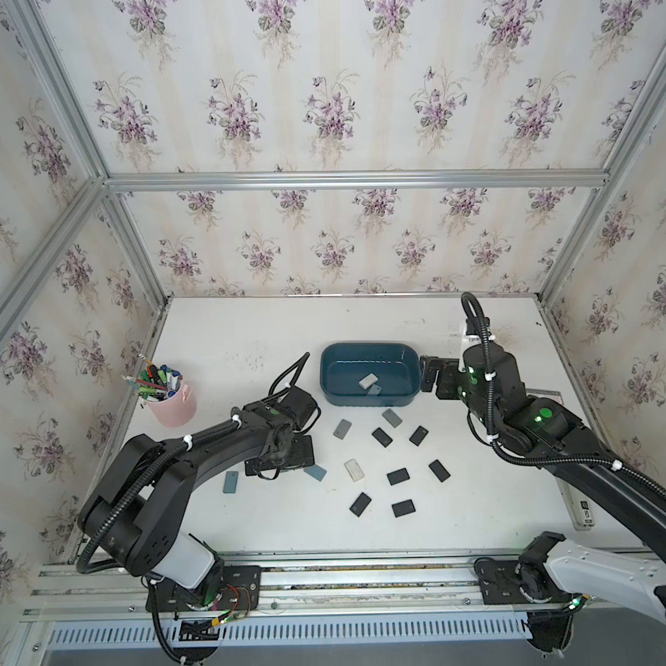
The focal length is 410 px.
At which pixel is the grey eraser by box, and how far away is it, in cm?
(391, 418), 96.4 cm
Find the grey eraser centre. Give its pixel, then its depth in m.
(342, 427), 0.948 m
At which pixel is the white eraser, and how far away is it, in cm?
(352, 466), 88.5 cm
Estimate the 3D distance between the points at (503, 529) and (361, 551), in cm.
29.4
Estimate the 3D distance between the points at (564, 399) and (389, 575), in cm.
58.5
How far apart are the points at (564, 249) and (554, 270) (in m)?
0.076
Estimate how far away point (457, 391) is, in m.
0.659
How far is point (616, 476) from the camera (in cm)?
46.5
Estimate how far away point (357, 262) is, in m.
1.176
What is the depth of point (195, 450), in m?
0.497
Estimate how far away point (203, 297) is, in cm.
123.9
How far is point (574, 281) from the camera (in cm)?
114.8
